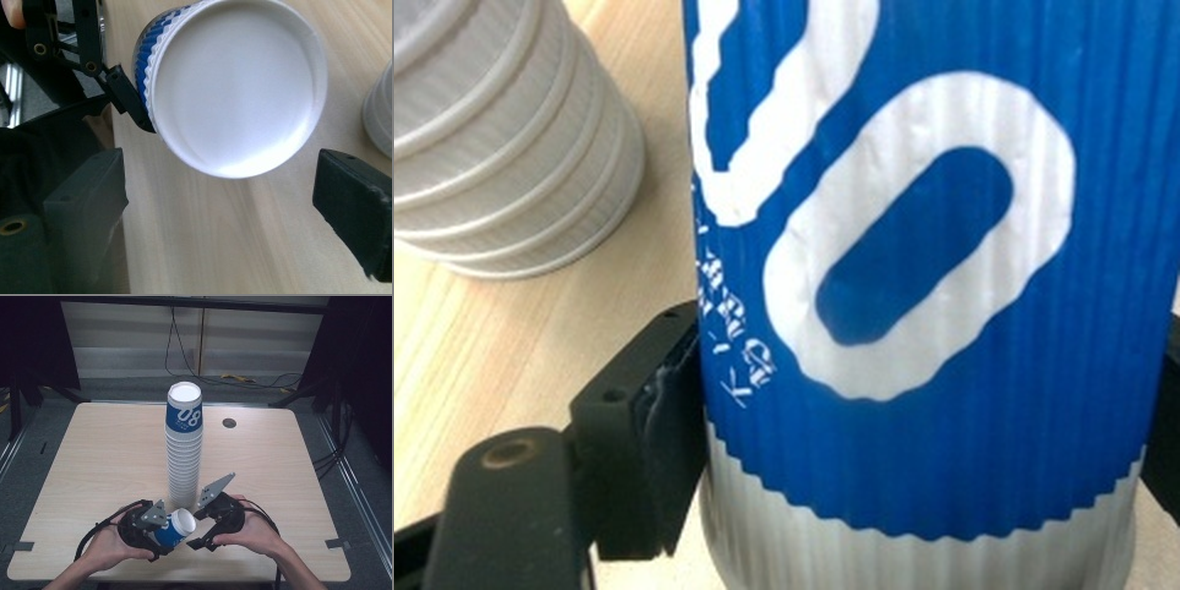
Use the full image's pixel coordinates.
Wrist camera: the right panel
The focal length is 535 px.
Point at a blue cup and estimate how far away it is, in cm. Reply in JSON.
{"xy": [926, 269], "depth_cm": 4.6}
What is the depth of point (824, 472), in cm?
5.3
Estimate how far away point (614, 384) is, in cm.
6.7
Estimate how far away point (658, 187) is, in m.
0.174
